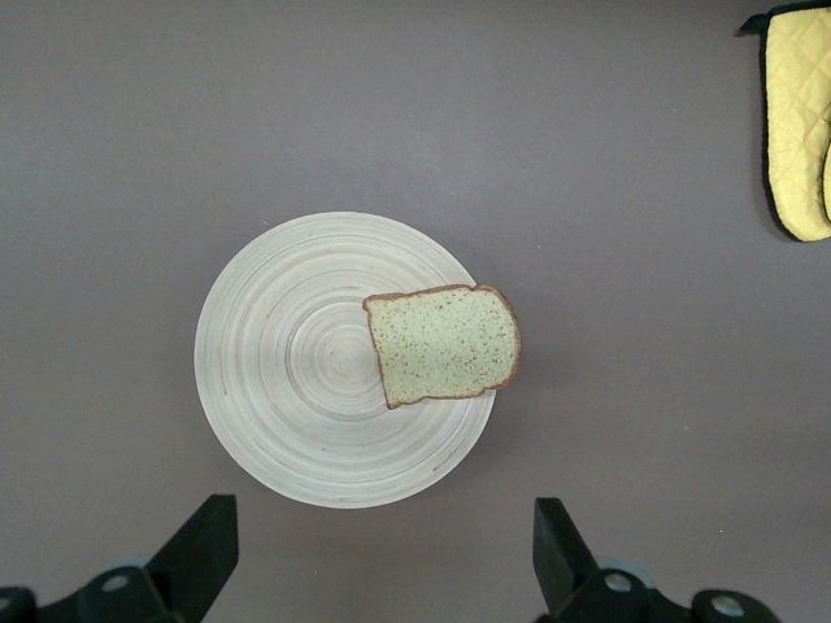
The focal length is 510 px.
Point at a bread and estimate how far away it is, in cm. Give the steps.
Position in the image: (446, 343)
Edge pixels: (377, 352), (518, 332)
Size in the image = √((518 - 377)² + (352 - 332)²) = 142 px
Physical size ≈ 14.0 cm
Distance from the camera = focal length × physical size / size in the image = 510 × 14.0 / 142 = 50.3 cm
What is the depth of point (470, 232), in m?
0.515
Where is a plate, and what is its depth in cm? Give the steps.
Position in the image: (283, 353)
Edge pixels: (314, 214), (366, 506)
Size in the image = √((366 - 314)² + (506 - 214)²) = 297 px
Physical size ≈ 29.5 cm
Distance from the camera = focal length × physical size / size in the image = 510 × 29.5 / 297 = 50.7 cm
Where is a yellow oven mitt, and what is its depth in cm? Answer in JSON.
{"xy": [795, 31], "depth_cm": 48.3}
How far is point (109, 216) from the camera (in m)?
0.505
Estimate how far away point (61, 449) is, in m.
0.535
